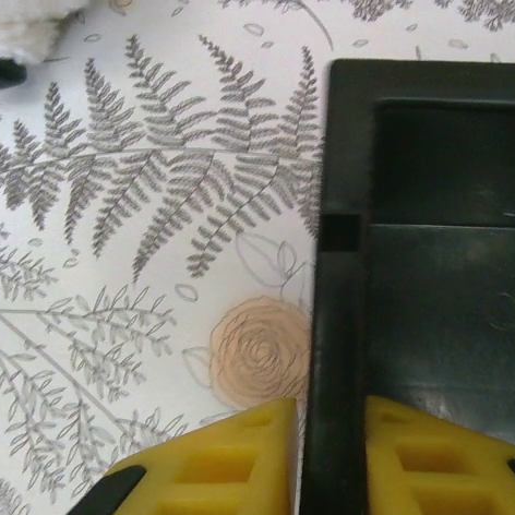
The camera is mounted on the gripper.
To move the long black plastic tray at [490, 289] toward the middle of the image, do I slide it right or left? left
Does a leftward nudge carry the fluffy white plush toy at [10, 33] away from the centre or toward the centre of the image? away from the centre
